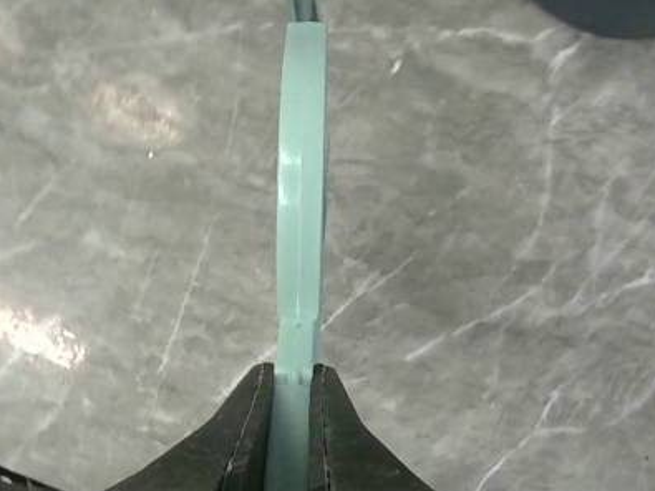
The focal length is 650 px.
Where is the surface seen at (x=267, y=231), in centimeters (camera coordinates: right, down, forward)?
(-3.2, -0.7, 34.8)

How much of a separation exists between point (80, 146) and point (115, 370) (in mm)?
119

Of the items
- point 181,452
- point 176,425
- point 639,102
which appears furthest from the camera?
point 639,102

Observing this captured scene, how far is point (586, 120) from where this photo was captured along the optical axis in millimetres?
364

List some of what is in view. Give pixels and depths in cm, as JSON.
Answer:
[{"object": "thin teal blade", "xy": [299, 189], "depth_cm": 14.1}]

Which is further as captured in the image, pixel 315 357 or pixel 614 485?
pixel 614 485

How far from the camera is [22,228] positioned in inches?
13.35

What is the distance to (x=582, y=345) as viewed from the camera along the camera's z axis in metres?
0.359

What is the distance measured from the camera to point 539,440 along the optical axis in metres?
0.355

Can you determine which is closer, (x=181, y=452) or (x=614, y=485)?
(x=181, y=452)

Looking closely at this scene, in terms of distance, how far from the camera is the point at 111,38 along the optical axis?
34.7 centimetres

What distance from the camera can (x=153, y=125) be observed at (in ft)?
1.136

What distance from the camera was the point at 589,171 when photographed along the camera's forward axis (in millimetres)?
363

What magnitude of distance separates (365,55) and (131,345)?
19.8cm

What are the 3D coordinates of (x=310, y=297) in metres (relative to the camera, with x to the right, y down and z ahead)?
(-0.004, 0.012, 0.144)

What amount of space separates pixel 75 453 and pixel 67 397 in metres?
0.031

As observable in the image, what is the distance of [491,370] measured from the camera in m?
0.354

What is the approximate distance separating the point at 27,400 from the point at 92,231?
0.096 metres
